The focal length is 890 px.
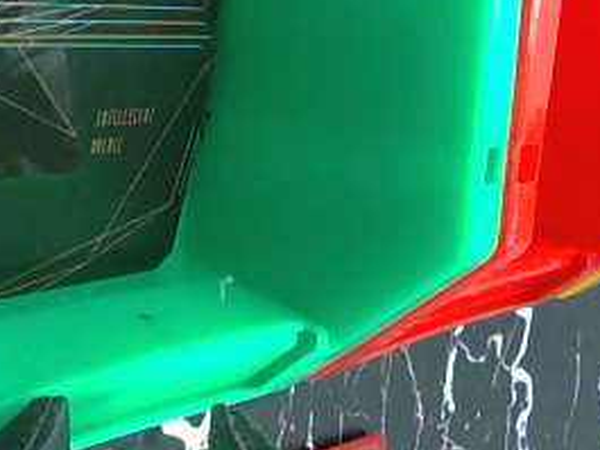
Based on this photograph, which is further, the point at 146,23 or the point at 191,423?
the point at 191,423

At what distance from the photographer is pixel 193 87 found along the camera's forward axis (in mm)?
198

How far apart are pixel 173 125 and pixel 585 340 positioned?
0.887 feet

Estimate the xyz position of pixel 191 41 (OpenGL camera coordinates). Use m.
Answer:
(-0.024, 0.039, -0.194)

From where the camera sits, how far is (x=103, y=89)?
17.9cm

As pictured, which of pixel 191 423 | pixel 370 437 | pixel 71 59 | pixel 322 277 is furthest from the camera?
pixel 370 437

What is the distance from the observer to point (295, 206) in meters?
0.194

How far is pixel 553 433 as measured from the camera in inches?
15.82

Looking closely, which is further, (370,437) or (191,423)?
(370,437)

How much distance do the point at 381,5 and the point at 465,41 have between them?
0.061ft

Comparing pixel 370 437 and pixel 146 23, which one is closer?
pixel 146 23

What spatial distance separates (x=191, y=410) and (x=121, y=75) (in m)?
0.070

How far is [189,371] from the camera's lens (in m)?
0.173

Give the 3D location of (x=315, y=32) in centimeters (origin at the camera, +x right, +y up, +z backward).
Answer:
(0.2, 3.8, -18.5)

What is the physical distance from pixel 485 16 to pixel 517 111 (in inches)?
0.80

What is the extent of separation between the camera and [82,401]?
155mm

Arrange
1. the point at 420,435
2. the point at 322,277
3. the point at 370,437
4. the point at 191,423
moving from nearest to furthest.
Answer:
1. the point at 322,277
2. the point at 191,423
3. the point at 370,437
4. the point at 420,435

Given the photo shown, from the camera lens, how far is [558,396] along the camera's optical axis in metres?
0.399

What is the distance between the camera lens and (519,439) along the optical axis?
37.8cm

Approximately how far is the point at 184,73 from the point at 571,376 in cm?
27.3

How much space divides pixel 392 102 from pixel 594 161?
0.126m

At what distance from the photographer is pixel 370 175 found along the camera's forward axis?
0.181 m

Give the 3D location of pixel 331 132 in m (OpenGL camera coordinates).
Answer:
(0.006, 0.018, -0.186)
